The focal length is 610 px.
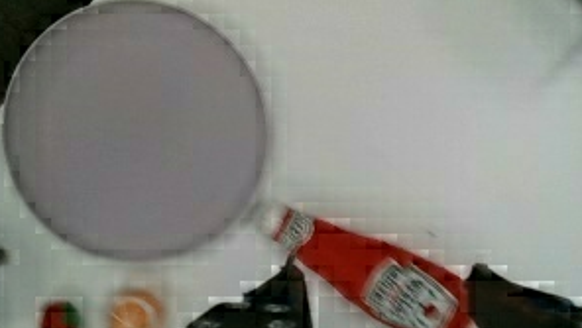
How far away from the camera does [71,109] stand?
0.57 m

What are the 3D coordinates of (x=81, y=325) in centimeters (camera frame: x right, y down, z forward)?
(-19.9, 15.3, 56.8)

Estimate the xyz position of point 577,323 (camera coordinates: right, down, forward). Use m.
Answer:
(0.059, 0.033, 0.128)

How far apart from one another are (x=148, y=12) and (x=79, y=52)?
7.5 centimetres

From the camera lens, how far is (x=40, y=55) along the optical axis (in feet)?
1.85

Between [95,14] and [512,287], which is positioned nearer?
[512,287]

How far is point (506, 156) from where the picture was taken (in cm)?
61.3

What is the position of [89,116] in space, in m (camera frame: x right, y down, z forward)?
(-0.191, -0.045, 0.573)

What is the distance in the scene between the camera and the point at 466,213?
1.988 feet

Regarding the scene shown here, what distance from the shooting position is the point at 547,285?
2.005 feet

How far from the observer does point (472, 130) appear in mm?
611

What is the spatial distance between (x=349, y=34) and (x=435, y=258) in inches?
9.34

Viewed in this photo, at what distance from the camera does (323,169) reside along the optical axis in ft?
1.95

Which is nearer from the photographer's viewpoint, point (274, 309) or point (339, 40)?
point (274, 309)

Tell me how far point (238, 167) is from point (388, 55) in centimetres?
18.5

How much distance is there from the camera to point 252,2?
0.59 metres

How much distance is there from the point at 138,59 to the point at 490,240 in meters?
0.39

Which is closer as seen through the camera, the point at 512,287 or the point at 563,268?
the point at 512,287

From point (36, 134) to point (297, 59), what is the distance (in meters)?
0.26

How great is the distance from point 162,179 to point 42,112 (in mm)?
127

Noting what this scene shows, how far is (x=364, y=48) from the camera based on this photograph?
0.61 metres
